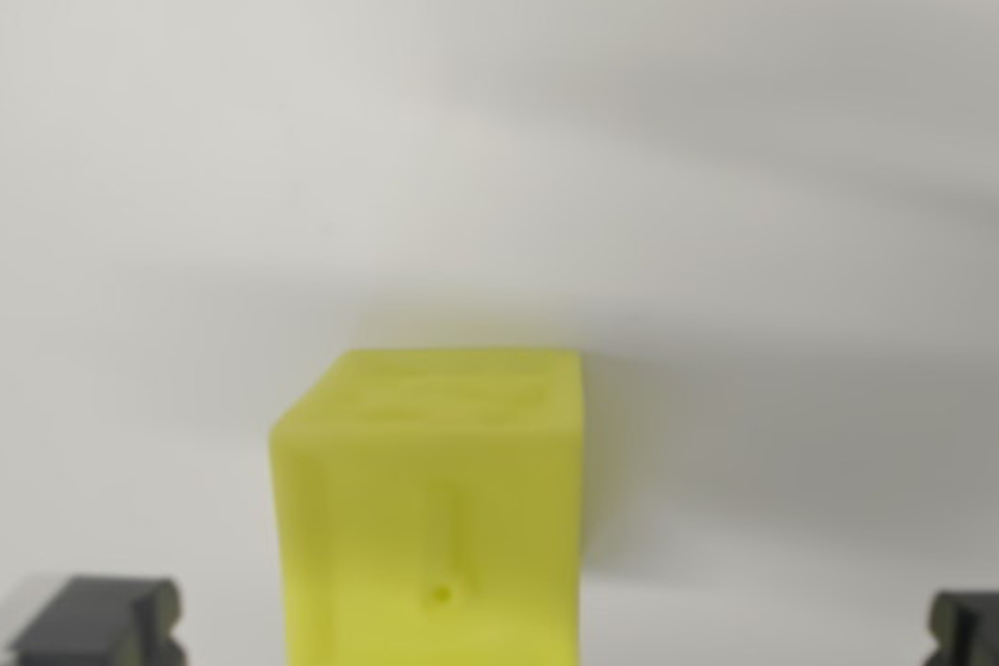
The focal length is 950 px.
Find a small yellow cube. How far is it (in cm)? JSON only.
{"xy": [429, 464], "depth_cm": 16.7}
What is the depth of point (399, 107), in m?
0.20
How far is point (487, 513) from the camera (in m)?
0.17
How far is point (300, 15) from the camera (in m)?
0.19
